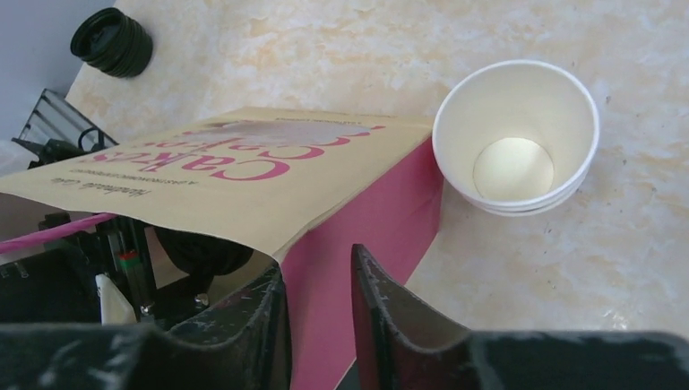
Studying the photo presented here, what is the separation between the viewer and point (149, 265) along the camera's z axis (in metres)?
0.18

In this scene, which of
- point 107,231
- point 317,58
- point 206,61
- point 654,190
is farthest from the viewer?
point 206,61

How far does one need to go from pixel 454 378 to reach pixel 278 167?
6.76 inches

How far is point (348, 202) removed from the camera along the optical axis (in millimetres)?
165

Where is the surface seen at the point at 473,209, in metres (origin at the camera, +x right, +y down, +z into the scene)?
(0.120, 0.013, 0.363)

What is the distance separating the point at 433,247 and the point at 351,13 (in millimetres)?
285

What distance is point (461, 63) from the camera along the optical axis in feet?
1.29

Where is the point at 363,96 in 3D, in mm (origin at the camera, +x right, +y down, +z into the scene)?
(21, -109, 429)

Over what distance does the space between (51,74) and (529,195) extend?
798 mm

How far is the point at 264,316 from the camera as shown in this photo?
0.267 ft

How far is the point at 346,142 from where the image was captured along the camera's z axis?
0.25 m

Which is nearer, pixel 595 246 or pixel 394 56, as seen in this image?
pixel 595 246

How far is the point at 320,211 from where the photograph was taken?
15.0cm

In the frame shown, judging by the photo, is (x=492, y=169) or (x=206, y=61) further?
(x=206, y=61)

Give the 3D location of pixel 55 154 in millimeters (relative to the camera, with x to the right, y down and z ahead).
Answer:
(-328, -46, 429)

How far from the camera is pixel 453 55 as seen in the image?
39.7 cm

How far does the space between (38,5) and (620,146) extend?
0.83m

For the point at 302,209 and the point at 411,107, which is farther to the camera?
the point at 411,107

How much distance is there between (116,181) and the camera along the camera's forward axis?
17.9 cm

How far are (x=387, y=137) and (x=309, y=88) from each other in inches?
8.88

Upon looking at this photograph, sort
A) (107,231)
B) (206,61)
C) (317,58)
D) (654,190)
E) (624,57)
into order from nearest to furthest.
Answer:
(107,231), (654,190), (624,57), (317,58), (206,61)

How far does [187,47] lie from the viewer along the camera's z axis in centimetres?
55.5

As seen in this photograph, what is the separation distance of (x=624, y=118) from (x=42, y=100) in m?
0.86
